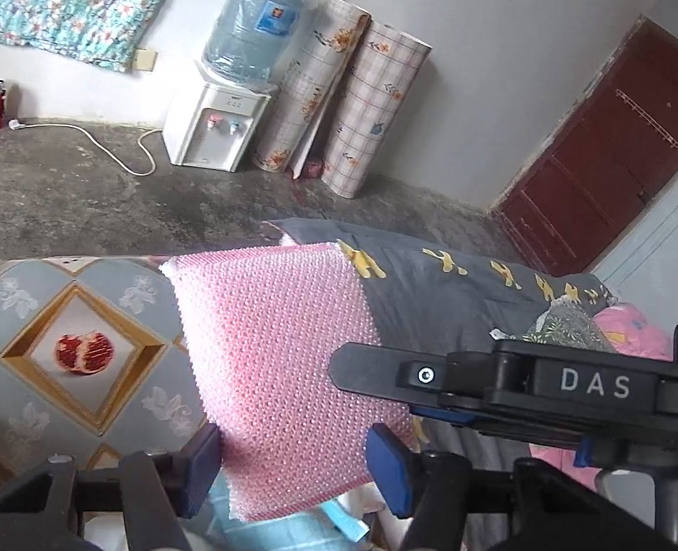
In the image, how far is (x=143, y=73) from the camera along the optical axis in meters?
1.41

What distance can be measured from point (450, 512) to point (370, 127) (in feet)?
5.80

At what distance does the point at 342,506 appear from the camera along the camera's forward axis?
0.34 metres

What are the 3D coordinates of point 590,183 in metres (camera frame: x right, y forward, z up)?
(1.529, 2.297, 0.594)

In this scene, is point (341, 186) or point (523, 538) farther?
point (341, 186)

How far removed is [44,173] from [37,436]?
47.69 inches

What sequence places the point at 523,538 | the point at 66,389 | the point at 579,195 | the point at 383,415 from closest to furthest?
the point at 523,538 → the point at 383,415 → the point at 66,389 → the point at 579,195

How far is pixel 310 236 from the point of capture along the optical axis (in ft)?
1.86

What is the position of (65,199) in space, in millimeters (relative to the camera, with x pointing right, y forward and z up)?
(-814, 1123, 255)

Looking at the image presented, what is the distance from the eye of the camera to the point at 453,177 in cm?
249.8

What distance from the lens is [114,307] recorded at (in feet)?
1.36

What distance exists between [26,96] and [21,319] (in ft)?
4.69

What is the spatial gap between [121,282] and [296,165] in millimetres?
1439

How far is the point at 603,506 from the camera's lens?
0.07 metres

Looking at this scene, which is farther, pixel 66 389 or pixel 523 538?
pixel 66 389

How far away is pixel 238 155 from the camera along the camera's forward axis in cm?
157.8

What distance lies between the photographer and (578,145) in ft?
7.71

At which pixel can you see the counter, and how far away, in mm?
(68, 306), 383 mm
